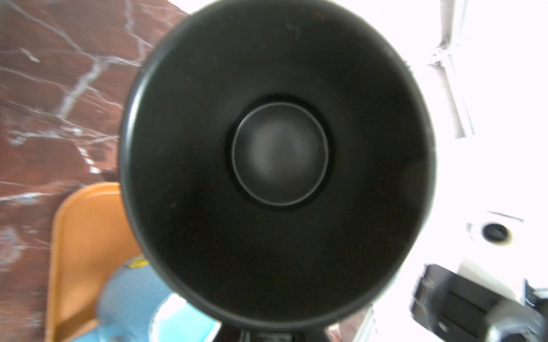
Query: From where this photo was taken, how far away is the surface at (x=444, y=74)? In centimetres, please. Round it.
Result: 57
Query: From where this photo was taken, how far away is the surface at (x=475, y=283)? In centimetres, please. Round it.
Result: 20
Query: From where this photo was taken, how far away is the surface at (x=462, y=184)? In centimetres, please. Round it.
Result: 53
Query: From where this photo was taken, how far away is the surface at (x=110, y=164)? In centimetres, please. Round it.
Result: 21
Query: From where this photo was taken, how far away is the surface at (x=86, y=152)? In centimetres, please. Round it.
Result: 20
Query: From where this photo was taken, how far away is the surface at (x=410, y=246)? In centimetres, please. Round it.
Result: 6
